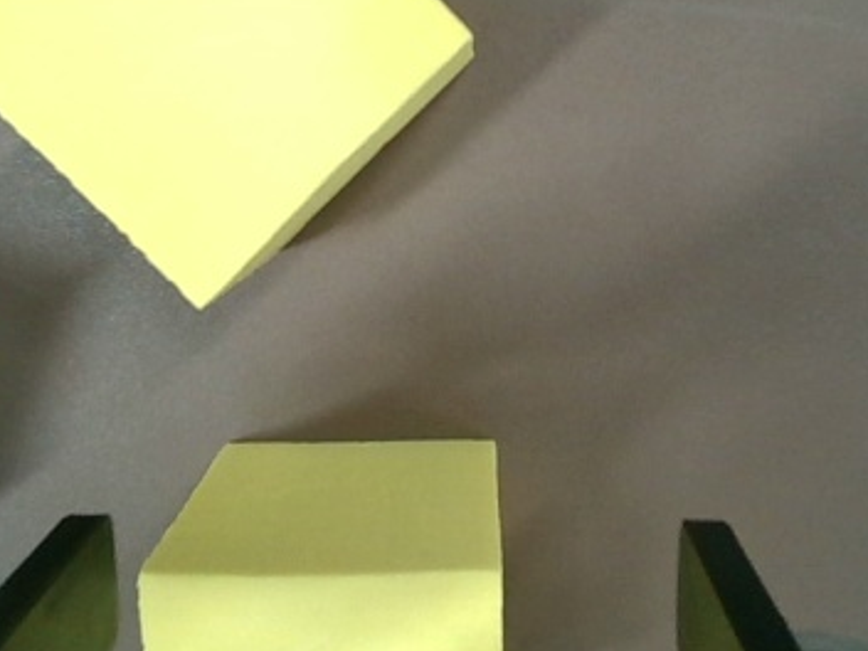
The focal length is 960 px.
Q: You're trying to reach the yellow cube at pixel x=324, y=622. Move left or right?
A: left
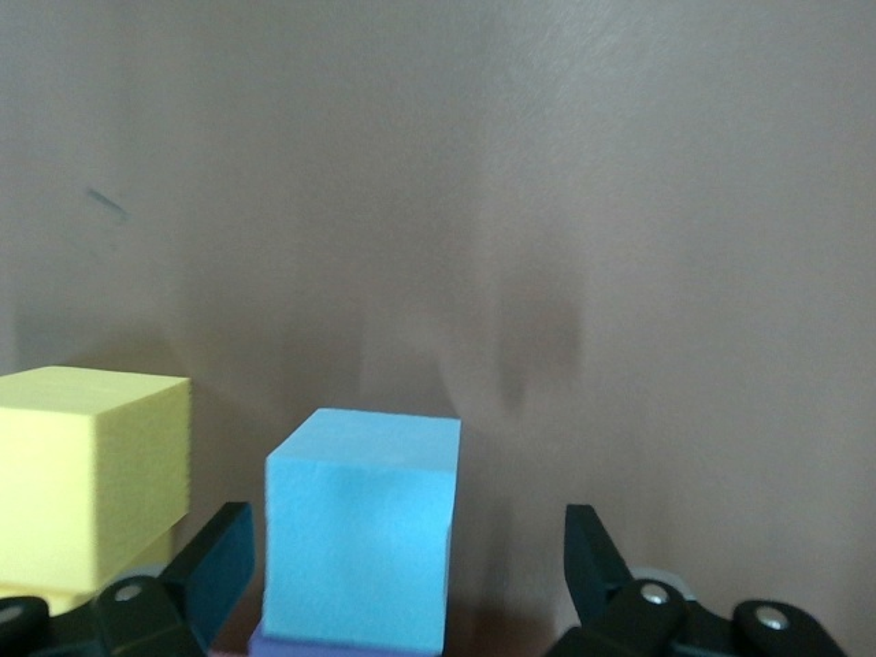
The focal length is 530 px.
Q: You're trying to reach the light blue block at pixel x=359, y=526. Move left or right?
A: left
